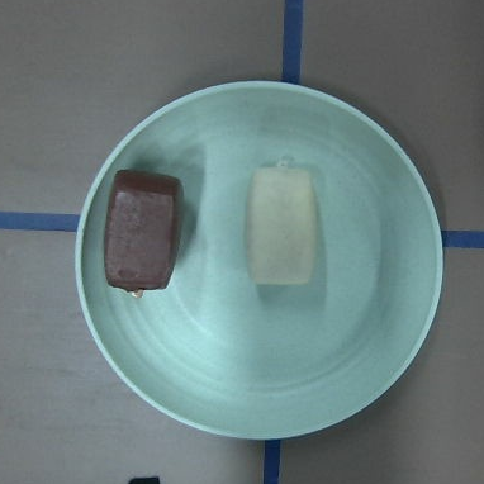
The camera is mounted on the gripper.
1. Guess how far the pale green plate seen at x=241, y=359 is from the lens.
About 13.9 inches
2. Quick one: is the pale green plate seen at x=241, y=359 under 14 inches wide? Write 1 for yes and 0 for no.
1
